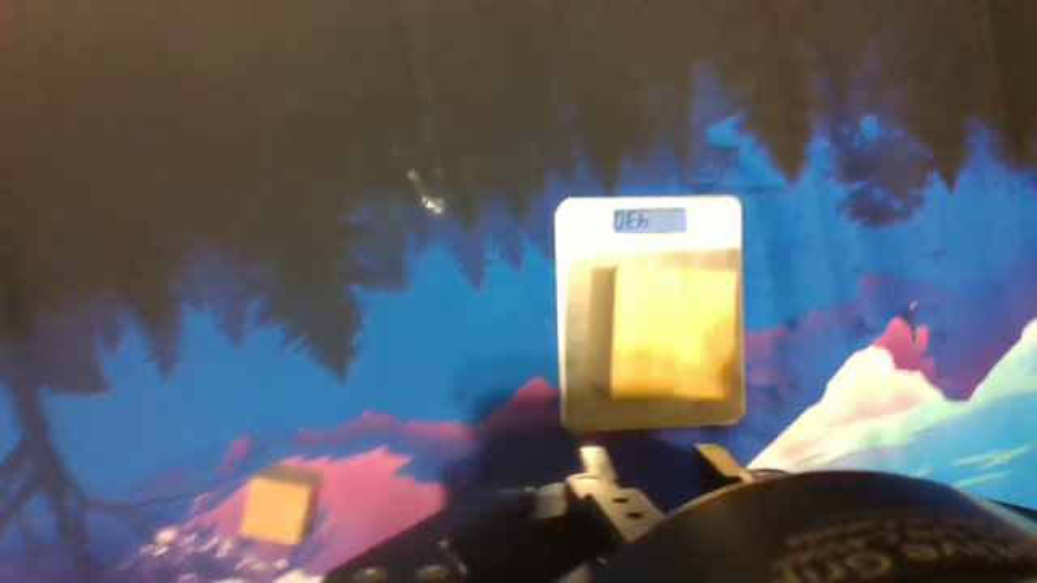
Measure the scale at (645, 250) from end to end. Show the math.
Real span ≈ 13.0 cm
Edge pixels: (647, 198), (651, 428)
Span in pixels = sqrt((651 - 647)^2 + (428 - 198)^2) = 230 px
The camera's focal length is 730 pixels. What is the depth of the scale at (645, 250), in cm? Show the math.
Depth = focal length * real span / span in pixels = 730 * 13.0 / 230 = 41.3 cm
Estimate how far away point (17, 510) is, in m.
0.384
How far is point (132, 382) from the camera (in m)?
0.389
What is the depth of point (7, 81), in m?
0.379
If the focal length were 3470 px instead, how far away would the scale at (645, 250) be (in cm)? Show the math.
Depth = focal length * real span / span in pixels = 3470 * 13.0 / 230 = 196.1 cm
